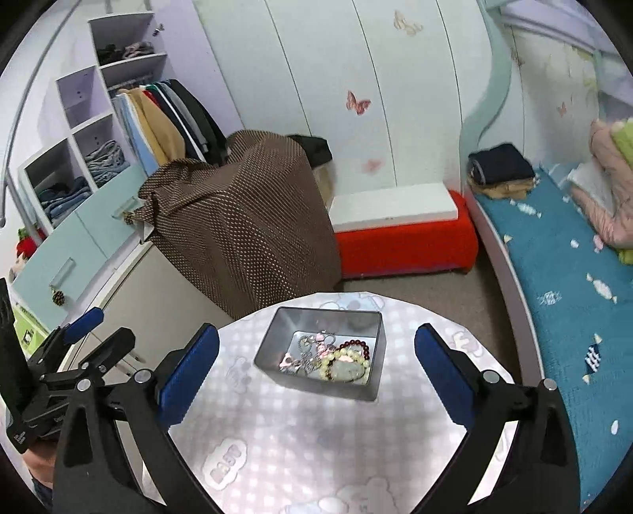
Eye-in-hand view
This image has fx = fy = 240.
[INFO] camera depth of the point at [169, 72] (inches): 34.8
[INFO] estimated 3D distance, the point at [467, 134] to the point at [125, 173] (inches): 62.1
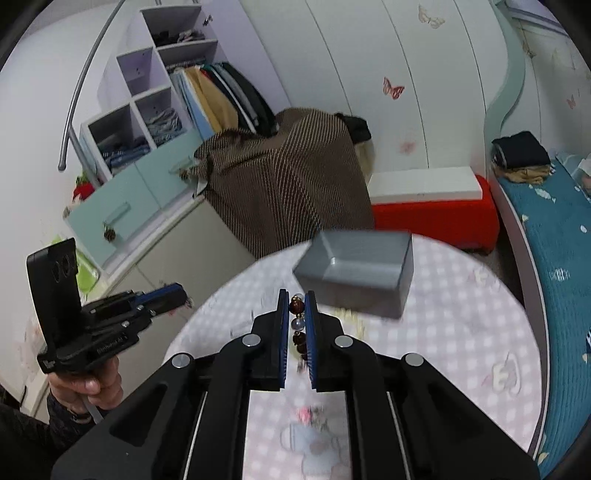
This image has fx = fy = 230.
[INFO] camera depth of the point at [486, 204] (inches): 31.0
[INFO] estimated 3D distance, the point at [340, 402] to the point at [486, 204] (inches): 42.9
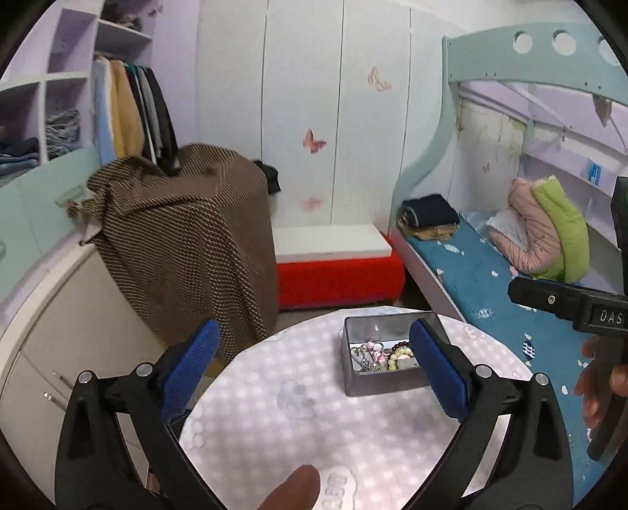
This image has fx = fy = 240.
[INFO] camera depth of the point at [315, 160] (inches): 49.1
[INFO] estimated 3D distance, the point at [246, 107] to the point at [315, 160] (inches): 18.8
